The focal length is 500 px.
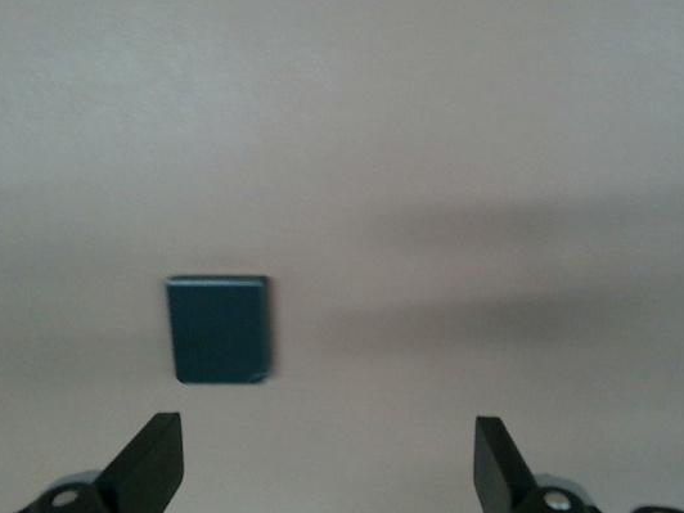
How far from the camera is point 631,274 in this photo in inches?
14.41

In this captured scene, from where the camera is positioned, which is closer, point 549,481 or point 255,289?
point 255,289

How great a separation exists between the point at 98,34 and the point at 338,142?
0.601 feet

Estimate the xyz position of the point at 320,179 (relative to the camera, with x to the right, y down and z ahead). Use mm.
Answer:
(-15, -56, 364)

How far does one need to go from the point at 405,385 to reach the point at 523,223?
157 mm

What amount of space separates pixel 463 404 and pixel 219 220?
0.791 feet

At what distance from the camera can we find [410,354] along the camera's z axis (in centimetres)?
39.2

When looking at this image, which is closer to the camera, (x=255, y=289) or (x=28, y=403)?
(x=255, y=289)

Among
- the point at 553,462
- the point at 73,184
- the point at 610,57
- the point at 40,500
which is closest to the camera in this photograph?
the point at 40,500

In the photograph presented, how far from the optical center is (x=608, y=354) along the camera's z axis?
0.382 meters

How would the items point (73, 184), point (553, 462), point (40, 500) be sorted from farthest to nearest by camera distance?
point (553, 462)
point (73, 184)
point (40, 500)

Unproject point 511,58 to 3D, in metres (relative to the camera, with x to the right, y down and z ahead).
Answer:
(0.117, -0.138, 0.336)

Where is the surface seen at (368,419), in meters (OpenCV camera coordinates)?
(0.022, 0.133, 0.408)

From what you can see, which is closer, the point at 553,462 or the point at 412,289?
the point at 412,289

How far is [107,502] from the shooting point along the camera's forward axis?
0.382 feet

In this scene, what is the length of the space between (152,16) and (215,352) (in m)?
0.245

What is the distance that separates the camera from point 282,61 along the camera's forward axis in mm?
347

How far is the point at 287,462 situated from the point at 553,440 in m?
0.221

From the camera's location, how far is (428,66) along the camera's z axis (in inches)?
13.43

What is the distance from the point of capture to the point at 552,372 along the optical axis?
1.274ft

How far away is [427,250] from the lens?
1.219 feet

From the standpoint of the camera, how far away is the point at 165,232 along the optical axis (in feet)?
1.249

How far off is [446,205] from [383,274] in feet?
0.230
